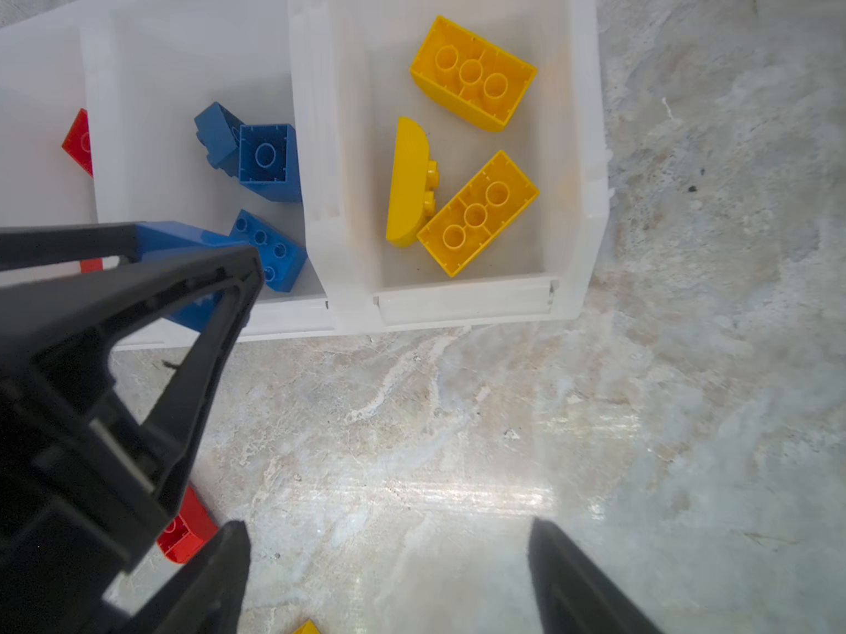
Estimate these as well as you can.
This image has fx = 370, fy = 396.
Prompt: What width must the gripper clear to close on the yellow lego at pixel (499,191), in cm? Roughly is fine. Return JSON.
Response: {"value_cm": 3}

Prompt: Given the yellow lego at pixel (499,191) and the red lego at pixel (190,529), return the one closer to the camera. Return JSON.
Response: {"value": "yellow lego"}

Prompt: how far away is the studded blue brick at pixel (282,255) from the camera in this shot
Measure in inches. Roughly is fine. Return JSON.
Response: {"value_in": 10}

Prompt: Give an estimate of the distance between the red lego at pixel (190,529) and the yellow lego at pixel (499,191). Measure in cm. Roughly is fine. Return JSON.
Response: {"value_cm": 30}

